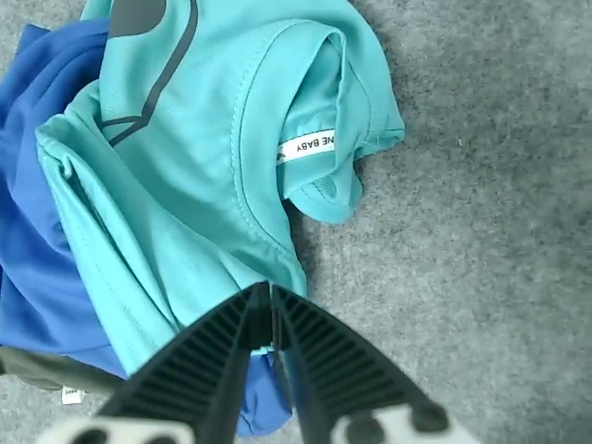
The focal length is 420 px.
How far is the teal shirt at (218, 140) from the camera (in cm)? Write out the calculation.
Actual size ≈ 15.2 cm
Edge pixels: (58, 209), (388, 68)
Size in the image = √((388 - 58)² + (209 - 68)²) = 359 px
Distance = focal length · actual size / size in the image = 420 · 15.2 / 359 = 17.8 cm
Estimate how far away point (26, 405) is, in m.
0.278
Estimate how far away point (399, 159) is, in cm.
22.5
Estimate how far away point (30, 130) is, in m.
0.177
